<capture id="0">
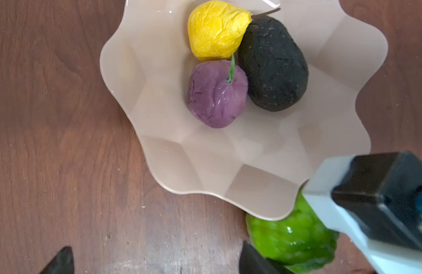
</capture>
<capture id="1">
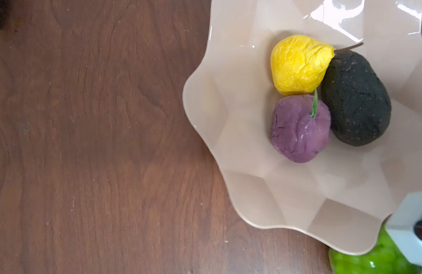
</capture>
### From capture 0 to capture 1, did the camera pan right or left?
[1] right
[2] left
[2]

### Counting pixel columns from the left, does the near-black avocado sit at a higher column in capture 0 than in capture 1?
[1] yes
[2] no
[2]

